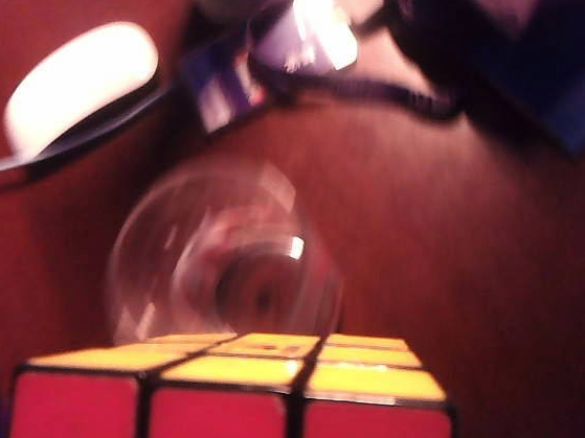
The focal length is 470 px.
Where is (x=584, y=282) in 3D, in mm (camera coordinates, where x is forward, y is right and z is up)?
(222, 139, -30)

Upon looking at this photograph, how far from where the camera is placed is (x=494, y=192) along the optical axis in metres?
0.245

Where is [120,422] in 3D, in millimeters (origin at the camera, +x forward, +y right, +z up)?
(62, -22, -26)

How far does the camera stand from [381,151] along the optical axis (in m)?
0.270

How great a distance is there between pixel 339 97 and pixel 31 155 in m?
0.204

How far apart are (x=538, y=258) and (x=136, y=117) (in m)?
0.256

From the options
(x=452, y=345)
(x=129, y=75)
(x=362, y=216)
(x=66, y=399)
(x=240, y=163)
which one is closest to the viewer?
(x=66, y=399)

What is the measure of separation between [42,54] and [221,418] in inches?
14.91

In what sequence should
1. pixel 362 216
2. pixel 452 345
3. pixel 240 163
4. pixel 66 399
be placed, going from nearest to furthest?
pixel 66 399 → pixel 452 345 → pixel 362 216 → pixel 240 163

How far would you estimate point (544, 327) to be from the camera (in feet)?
0.721

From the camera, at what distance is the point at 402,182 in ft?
0.855

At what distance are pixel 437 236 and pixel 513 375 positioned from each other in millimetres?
75

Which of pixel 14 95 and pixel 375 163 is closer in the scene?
pixel 375 163

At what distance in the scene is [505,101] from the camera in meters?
0.258

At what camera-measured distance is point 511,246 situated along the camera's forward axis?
0.235 metres

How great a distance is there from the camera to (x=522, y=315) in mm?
224

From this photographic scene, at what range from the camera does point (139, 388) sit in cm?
6.2

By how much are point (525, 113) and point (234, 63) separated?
0.176 metres

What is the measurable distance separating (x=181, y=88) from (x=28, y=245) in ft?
0.460

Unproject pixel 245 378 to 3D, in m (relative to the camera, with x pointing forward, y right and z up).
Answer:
(0.063, -0.006, -0.021)

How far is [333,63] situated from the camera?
29.1cm

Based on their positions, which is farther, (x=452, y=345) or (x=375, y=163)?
(x=375, y=163)

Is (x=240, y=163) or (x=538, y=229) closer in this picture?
(x=538, y=229)
